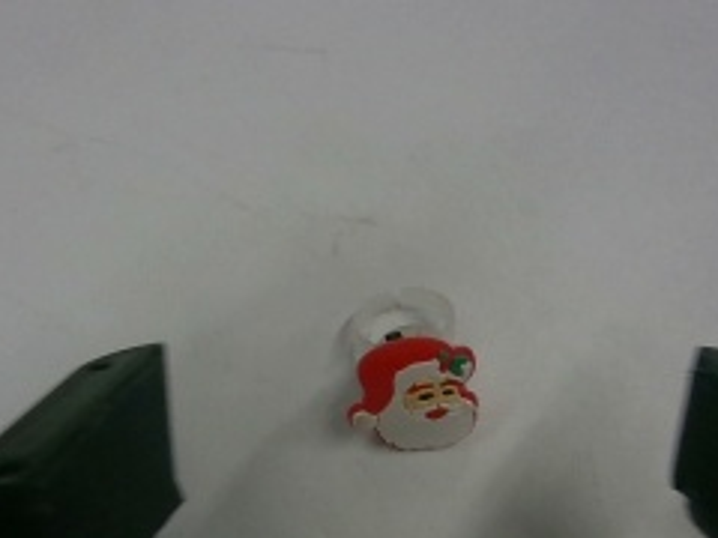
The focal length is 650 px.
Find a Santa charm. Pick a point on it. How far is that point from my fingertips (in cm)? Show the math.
Where the fingertips would meet: pixel (420, 402), depth ≈ 11.4 cm
Santa charm: pixel (414, 407), depth ≈ 11.2 cm
Ahead = object depth - fingertip depth = 11.2 - 11.4 = -0.2 cm
Right of the fingertips ≈ -0.1 cm
Down from the fingertips ≈ 0.1 cm
Straight-line distance = √(ahead² + right² + down²) = √((-0.2)² + (-0.1)² + 0.1²) = 0.2 cm
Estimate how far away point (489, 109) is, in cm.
17.0
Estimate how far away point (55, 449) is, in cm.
6.7
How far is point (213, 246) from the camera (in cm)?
14.2
